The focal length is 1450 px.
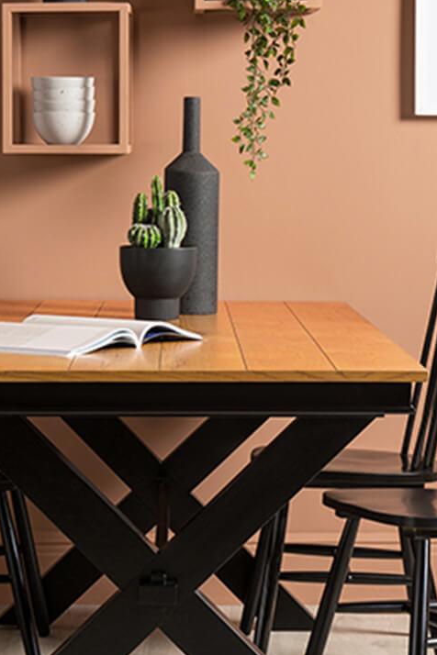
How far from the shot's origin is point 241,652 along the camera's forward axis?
2699 mm

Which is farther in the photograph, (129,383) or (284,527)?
(284,527)

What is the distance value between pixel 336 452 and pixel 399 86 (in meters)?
1.39

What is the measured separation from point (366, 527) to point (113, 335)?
1392 millimetres

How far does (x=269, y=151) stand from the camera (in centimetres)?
373

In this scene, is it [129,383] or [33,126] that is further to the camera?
[33,126]

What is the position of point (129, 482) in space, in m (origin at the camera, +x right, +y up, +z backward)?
(-0.21, -0.37, -3.47)

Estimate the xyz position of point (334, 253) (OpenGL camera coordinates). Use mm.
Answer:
(299, 191, -3766)

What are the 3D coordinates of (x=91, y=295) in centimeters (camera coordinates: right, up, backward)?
(-33, 8, -376)

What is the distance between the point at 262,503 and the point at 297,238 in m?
1.22

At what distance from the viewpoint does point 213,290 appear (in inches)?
132

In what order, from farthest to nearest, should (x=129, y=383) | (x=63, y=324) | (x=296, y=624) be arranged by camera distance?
(x=296, y=624) > (x=63, y=324) > (x=129, y=383)

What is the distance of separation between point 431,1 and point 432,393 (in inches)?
39.4

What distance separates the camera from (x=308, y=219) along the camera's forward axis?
3.75 metres

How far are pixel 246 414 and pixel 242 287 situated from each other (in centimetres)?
124

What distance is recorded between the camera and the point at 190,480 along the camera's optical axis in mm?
3479

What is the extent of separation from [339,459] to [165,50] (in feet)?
3.73

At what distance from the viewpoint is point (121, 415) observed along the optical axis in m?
2.52

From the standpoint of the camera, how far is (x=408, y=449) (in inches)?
144

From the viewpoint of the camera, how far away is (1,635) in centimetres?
352

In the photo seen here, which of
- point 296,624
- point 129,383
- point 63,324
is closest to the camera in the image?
point 129,383

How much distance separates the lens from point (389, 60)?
3722 mm
